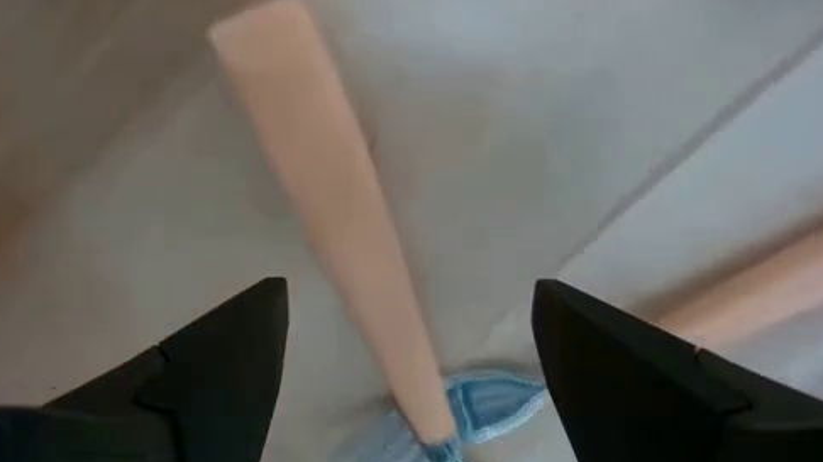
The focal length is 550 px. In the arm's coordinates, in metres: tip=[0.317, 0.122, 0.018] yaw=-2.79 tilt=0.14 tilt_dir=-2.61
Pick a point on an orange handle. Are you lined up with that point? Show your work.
Orange handle: pixel (319, 171)
Spot straight below the gripper: (394, 259)
Error right in the image ≈ -0.017 m
Error up in the image ≈ 0.022 m
Image right, in the arm's axes = (cos(yaw), sin(yaw)) = (cos(-2.79), sin(-2.79)) = (-0.939, -0.344)
Image up, in the arm's axes = (-sin(yaw), cos(yaw)) = (0.344, -0.939)
Move = error right × image right + error up × image up = -0.017 × (-0.939, -0.344) + 0.022 × (0.344, -0.939) = (0.024, -0.015) m
Target = tip + move = (0.317, 0.122) + (0.024, -0.015) = (0.341, 0.107) m
Distance to move = √(0.024² + (-0.015)²) = 0.028 m
Lined up (within 0.02 m)? 0.028 ≥ 0.02, so no
